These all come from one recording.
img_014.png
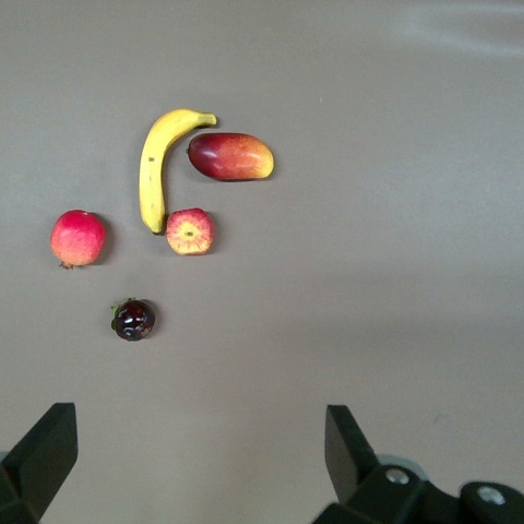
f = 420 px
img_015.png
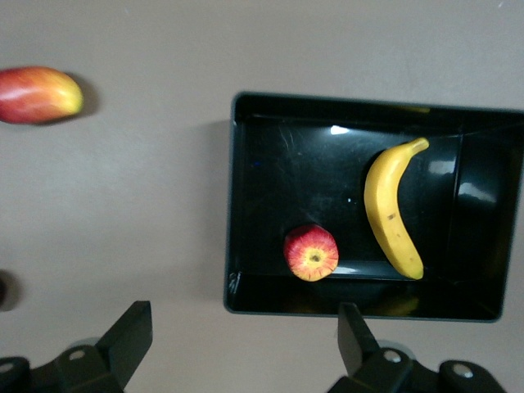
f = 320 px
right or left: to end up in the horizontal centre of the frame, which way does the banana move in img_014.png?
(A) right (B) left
(A) right
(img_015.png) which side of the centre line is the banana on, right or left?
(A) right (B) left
(A) right
